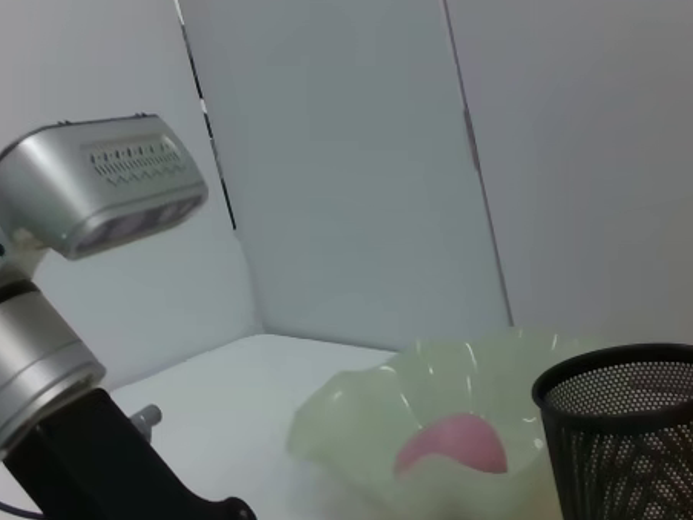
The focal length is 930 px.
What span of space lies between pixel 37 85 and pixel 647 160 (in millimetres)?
608

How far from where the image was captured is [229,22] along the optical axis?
0.94 meters

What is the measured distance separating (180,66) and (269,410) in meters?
0.42

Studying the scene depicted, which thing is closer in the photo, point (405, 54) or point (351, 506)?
point (351, 506)

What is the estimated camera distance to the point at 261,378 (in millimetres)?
887

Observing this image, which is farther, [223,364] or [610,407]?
[223,364]

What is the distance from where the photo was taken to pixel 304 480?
0.63 meters

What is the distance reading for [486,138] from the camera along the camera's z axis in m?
0.71

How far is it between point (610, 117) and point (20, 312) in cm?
39.9

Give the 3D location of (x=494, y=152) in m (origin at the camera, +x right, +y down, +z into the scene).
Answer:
(0.112, -0.081, 0.703)

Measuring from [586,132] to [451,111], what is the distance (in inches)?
4.94

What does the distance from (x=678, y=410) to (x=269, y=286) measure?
69.4cm

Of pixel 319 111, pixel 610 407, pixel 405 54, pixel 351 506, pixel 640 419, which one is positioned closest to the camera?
pixel 640 419

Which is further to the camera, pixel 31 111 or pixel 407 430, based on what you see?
pixel 31 111

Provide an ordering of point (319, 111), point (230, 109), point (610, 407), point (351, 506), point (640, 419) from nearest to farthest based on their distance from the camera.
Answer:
1. point (640, 419)
2. point (610, 407)
3. point (351, 506)
4. point (319, 111)
5. point (230, 109)

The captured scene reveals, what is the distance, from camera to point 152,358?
1002mm

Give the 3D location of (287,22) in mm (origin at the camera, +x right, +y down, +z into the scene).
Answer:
(-55, -221, 858)

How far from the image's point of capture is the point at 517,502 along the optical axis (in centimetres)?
47.9

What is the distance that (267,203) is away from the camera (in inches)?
38.63

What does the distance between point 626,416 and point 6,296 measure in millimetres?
258

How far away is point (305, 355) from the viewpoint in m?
0.93

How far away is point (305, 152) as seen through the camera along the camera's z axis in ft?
2.94

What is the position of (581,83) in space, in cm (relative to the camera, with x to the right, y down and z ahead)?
(15.6, -11.8, 62.3)
